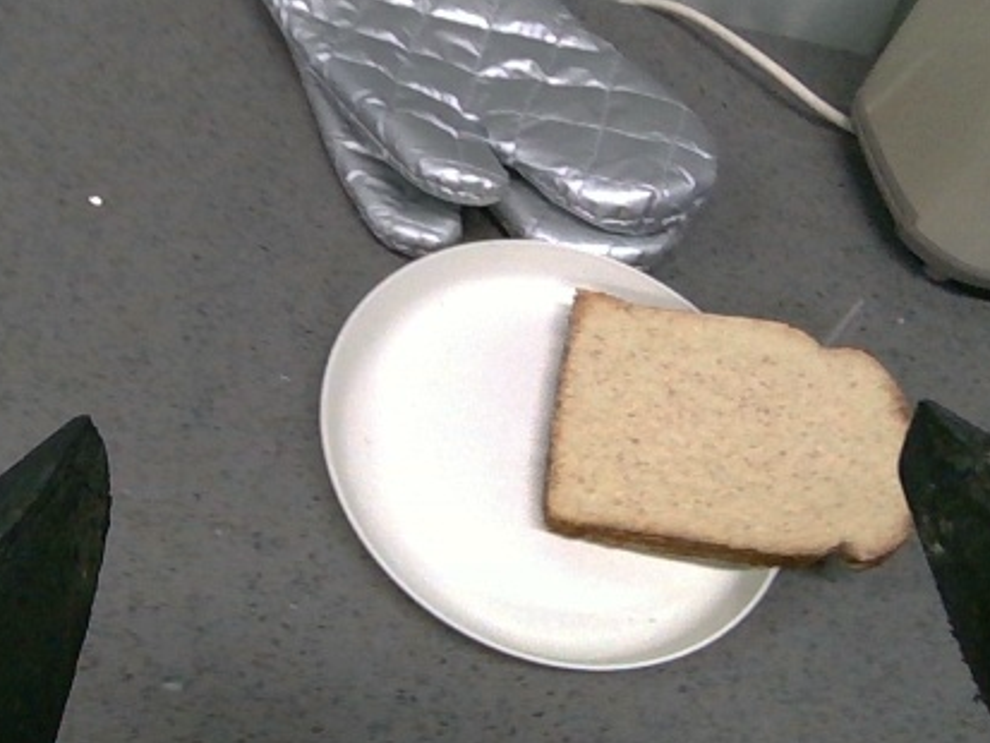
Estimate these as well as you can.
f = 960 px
> How far do the fingertips need to slide left or right to match up with the bread at pixel column 710, row 435?
11.1 cm to the right.
> What distance is the bread at pixel column 710, row 435 from the camera at?
37.7 cm.
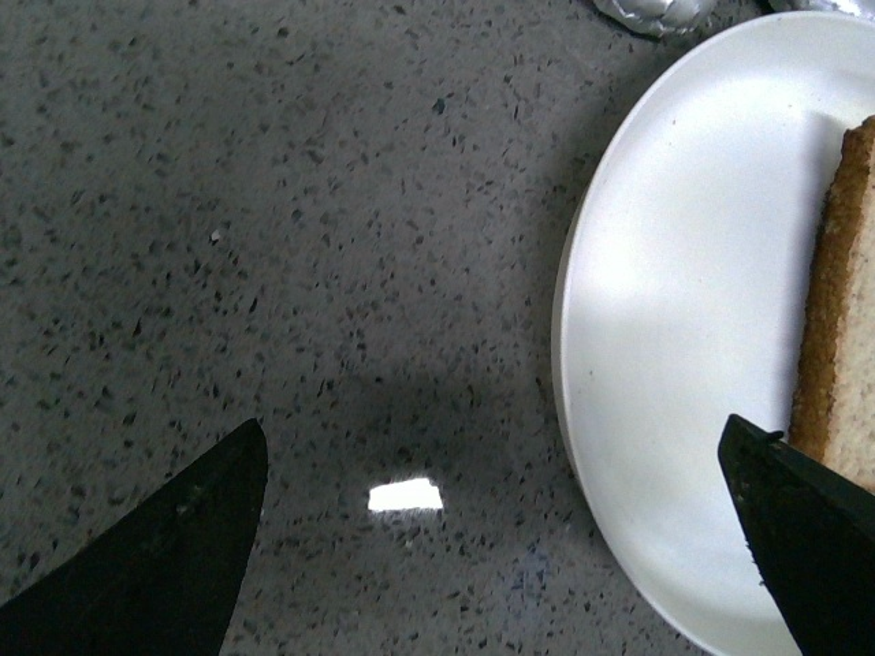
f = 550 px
> How far do the fingertips need to slide left or right to match up with the bread at pixel column 834, row 399?
10.4 cm to the right.
> What distance is the bread at pixel column 834, row 399 from the camera at?
15.5 cm.
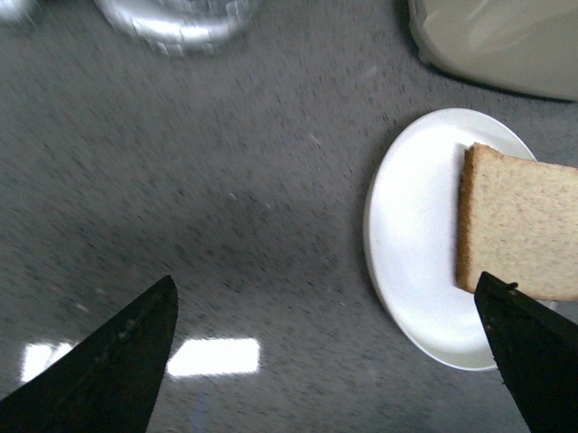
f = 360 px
> How far do the fingertips need to slide left or right to match up with the bread at pixel column 518, row 203?
15.9 cm to the right.
> What distance is the bread at pixel column 518, row 203 from the camera at?
26.3 cm.
